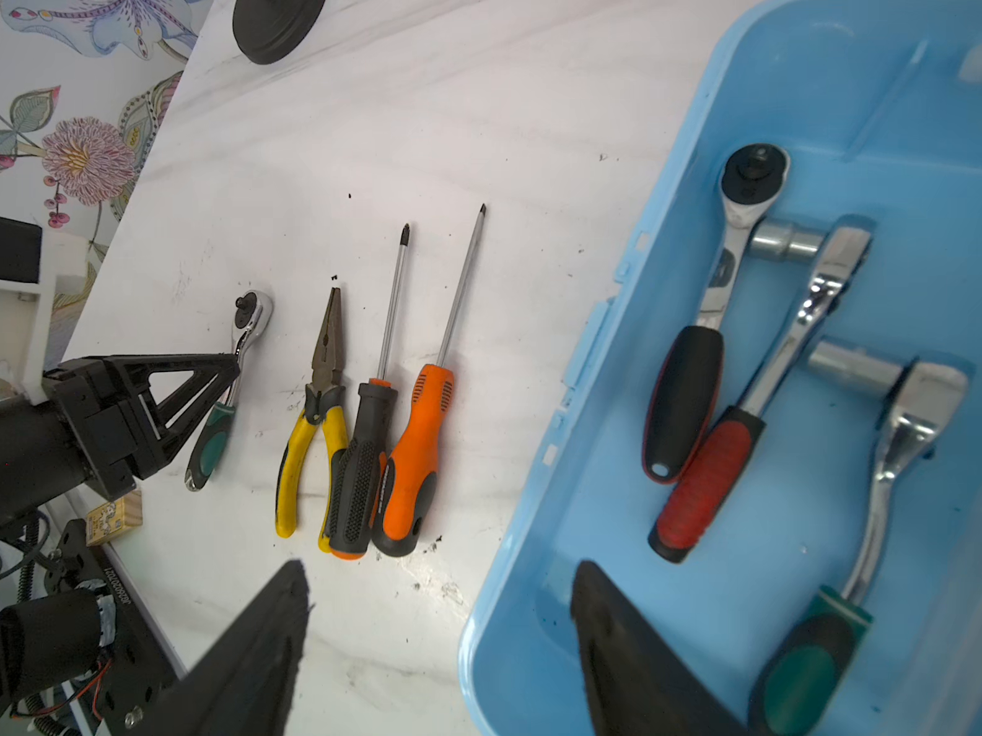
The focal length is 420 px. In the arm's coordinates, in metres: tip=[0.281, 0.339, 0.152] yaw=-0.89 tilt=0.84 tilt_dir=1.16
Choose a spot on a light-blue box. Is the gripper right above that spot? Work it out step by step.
Light-blue box: pixel (583, 489)
Where the gripper would land: (515, 540)
Error right in the image ≈ 0.016 m
Error up in the image ≈ 0.013 m
Image right, in the arm's axes = (cos(yaw), sin(yaw)) = (cos(-0.89), sin(-0.89)) = (0.629, -0.777)
Image up, in the arm's axes = (-sin(yaw), cos(yaw)) = (0.777, 0.629)
Move = error right × image right + error up × image up = 0.016 × (0.629, -0.777) + 0.013 × (0.777, 0.629) = (0.020, -0.004) m
New position = tip + move = (0.281, 0.339) + (0.020, -0.004) = (0.301, 0.335) m
Length of the move = √(0.020² + (-0.004)²) = 0.02040 m
Lined up (within 0.02 m)? 0.02040 ≥ 0.02, so no
